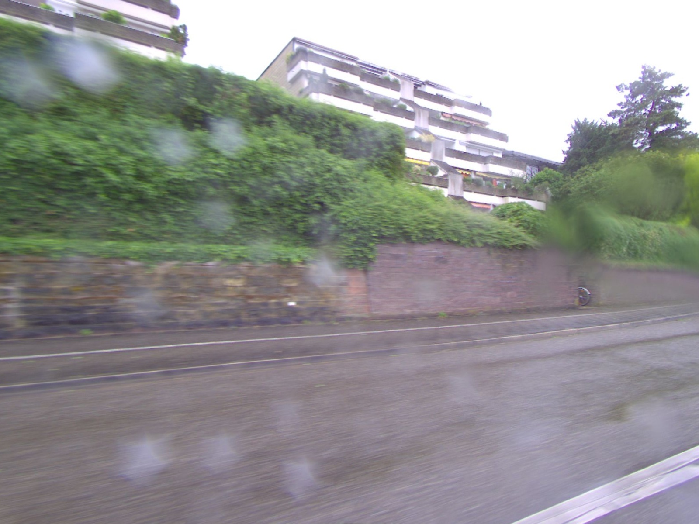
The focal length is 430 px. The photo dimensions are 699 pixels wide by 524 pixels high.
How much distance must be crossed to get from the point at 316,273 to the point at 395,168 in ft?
17.6

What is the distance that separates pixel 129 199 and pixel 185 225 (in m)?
1.17

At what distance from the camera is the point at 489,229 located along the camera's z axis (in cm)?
1277

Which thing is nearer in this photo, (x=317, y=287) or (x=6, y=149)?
(x=6, y=149)

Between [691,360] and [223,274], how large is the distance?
8602 mm

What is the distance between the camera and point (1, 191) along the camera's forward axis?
779 cm

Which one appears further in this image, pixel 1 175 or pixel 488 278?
pixel 488 278

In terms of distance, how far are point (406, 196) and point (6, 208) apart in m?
8.48

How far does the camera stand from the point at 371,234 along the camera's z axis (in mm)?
10625

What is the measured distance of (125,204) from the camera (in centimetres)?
873

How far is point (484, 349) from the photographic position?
24.8 ft

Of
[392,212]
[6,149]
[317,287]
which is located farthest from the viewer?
[392,212]

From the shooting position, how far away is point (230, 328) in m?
8.78

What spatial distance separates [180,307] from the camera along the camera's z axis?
852 centimetres

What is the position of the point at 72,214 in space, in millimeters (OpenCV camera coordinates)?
(-5269, -864, 8257)

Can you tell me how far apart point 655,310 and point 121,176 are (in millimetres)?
15427

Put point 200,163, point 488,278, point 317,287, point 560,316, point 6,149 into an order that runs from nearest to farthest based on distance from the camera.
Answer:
point 6,149, point 200,163, point 317,287, point 560,316, point 488,278

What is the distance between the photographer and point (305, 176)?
1046 centimetres

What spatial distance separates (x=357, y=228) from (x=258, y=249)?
246cm

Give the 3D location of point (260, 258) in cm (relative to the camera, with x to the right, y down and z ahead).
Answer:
(-195, -8, 945)

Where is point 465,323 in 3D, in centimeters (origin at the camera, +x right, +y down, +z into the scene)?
(268, 136, 988)

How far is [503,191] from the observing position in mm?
31868

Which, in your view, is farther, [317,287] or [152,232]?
[317,287]
